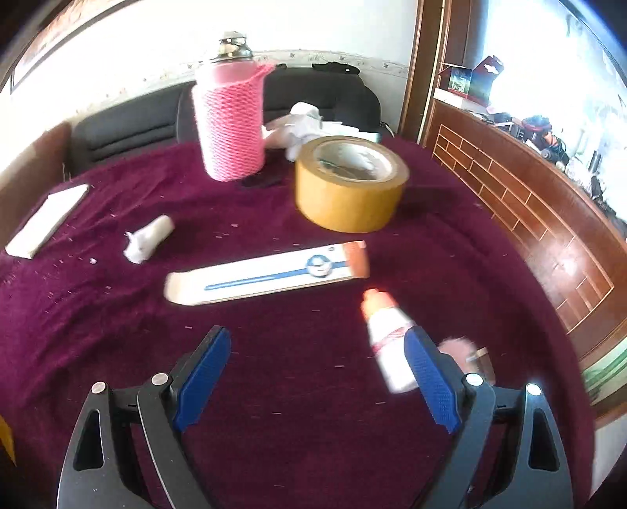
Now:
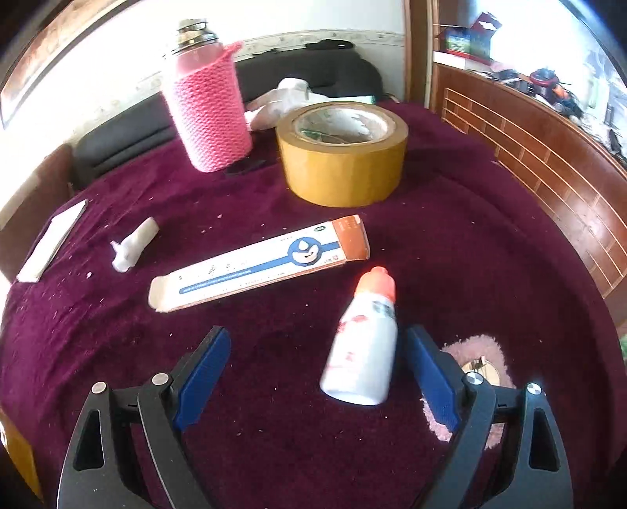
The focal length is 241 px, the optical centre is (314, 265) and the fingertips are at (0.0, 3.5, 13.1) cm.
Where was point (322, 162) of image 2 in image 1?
[336, 192]
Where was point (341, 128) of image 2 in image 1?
[349, 161]
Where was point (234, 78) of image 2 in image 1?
[261, 97]
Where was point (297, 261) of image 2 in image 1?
[312, 273]
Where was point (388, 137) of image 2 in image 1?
[392, 178]
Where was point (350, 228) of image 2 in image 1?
[355, 251]
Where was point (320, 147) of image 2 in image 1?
[336, 179]
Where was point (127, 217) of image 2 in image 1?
[135, 210]
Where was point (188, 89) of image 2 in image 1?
[220, 101]
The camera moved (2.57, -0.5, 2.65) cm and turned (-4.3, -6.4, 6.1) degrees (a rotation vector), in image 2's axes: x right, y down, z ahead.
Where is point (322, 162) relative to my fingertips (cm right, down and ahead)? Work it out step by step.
In image 1: (336, 192)
Lens distortion: small
Without the rotation = (336, 192) rotated by (4.3, 6.4, -6.1) degrees = (355, 167)
Shift in x = 355 - 322 = 33 px
Pixels from centre = 355 - 314 = 41 px
Depth = (focal length * move right - pixels from centre * move ahead) / shift = (241 * 2.57 - 41 * 2.65) / 33 = (619.37 - 108.65) / 33 = 510.72 / 33 = 15.5 cm
Right of the camera ~ 0.6 cm
Down from the camera ~ -7.0 cm
From the fingertips = (right, down, depth) - fingertips = (0.6, -7.0, 15.5) - (0.0, 3.5, 13.1) = (0.6, -10.5, 2.4) cm
Between the fingers? no
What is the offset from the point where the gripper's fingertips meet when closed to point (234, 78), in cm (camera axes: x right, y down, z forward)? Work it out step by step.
In image 1: (261, 97)
Lens distortion: too large to triangulate
Estimated depth ~ 18.1 cm
Right of the camera ~ -8.2 cm
Down from the camera ~ -19.1 cm
From the fingertips = (right, down, depth) - fingertips = (-8.2, -19.1, 18.1) - (0.0, 3.5, 13.1) = (-8.2, -22.6, 5.0) cm
Between the fingers? no
